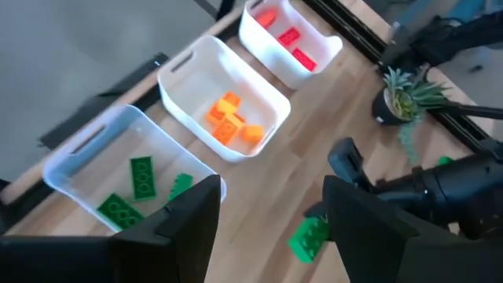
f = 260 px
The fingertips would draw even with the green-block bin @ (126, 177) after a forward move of 256 mm.
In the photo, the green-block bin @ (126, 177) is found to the left of the gripper.
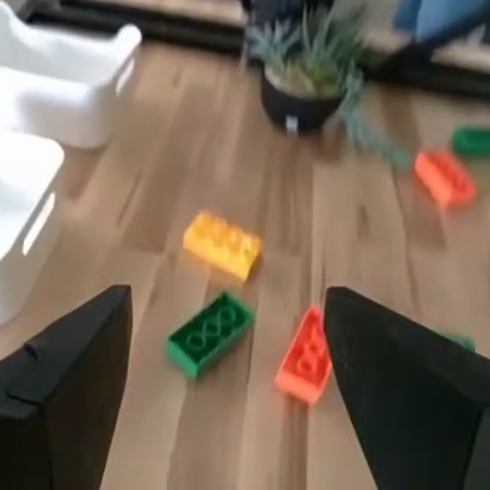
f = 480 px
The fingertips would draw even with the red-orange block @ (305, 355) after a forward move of 199 mm.
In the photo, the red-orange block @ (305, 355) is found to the right of the gripper.
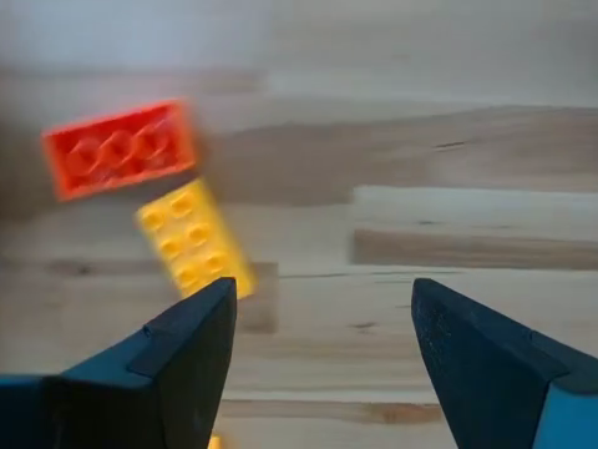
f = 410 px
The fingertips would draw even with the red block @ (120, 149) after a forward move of 95 mm.
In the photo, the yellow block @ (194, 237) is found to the left of the gripper.
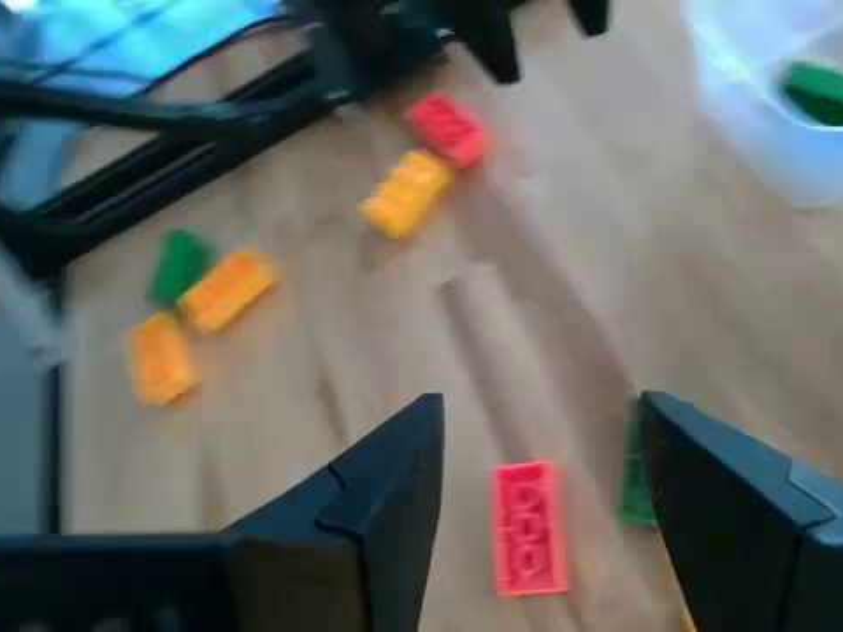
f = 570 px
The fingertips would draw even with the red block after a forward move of 147 mm.
